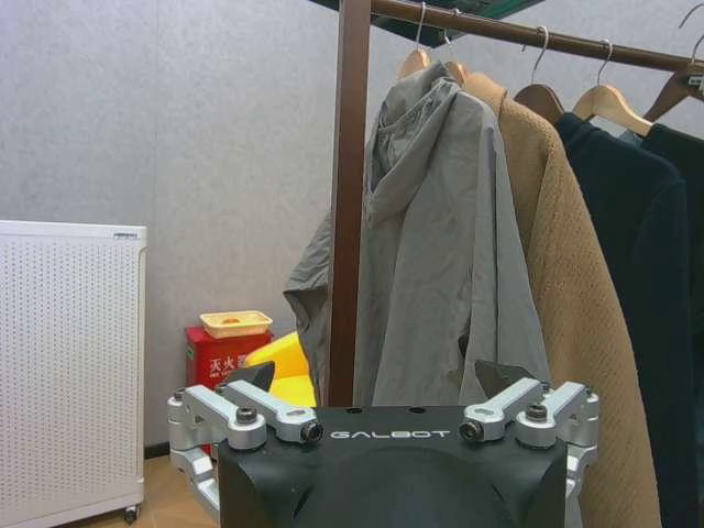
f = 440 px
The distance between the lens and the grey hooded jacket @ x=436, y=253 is 475 mm.
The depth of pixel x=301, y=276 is 747 mm.
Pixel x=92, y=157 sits 1649 mm from the camera.
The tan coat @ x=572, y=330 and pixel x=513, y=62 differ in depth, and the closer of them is the tan coat @ x=572, y=330.
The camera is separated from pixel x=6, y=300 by 1113 mm.
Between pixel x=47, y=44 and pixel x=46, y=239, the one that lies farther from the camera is pixel x=47, y=44.
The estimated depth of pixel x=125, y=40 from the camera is 1675 mm.
